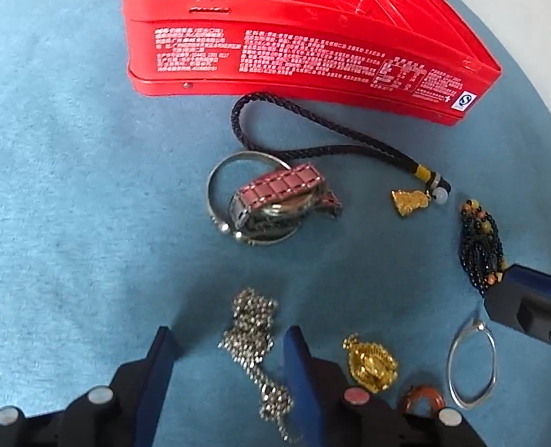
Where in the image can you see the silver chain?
(253, 333)

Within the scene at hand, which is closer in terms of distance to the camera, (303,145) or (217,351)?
(217,351)

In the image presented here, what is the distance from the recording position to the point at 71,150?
13.9cm

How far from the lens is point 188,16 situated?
12.3cm

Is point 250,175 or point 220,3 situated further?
point 250,175

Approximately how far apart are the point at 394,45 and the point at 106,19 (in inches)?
8.14

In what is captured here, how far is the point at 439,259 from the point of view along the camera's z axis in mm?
167

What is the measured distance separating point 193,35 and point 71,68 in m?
0.10

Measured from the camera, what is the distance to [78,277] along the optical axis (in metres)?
0.12

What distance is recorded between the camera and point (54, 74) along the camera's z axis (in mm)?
158

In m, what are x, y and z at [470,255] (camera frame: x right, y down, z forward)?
(0.118, 0.015, 0.168)

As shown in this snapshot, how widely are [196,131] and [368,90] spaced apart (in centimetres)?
10.9

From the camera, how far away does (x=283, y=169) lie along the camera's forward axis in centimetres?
16.1

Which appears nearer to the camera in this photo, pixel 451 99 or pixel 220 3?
pixel 220 3

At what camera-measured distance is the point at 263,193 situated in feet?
0.45

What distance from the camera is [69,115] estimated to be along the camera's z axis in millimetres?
148

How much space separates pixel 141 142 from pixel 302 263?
9.9 centimetres

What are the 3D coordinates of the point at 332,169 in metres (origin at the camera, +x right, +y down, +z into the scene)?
(0.031, -0.030, 0.172)
